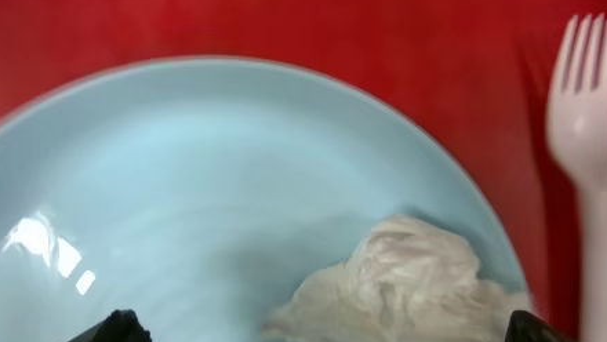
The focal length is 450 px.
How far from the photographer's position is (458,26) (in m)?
0.15

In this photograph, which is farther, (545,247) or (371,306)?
(545,247)

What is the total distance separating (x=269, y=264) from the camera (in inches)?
5.68

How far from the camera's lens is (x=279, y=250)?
0.474ft

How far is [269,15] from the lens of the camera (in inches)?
5.91

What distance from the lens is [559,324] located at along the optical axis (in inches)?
5.93

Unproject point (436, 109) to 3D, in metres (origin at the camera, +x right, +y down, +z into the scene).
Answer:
(0.046, -0.021, 0.153)

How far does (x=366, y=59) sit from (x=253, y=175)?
2.16 inches

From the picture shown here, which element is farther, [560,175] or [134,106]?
[560,175]

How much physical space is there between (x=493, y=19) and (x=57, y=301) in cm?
17.1

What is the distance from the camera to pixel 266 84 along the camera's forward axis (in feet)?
0.43

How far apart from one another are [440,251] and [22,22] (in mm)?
147

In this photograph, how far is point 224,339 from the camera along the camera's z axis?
142mm

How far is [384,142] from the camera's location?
0.14 meters

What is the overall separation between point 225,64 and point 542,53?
11.3 centimetres

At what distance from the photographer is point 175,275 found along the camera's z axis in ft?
0.47

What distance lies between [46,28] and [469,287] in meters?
0.15

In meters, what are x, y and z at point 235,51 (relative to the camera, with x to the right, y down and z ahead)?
(-0.022, -0.039, 0.148)

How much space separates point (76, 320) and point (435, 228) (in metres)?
0.11

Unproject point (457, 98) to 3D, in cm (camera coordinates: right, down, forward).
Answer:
(5.4, -2.5, 15.4)
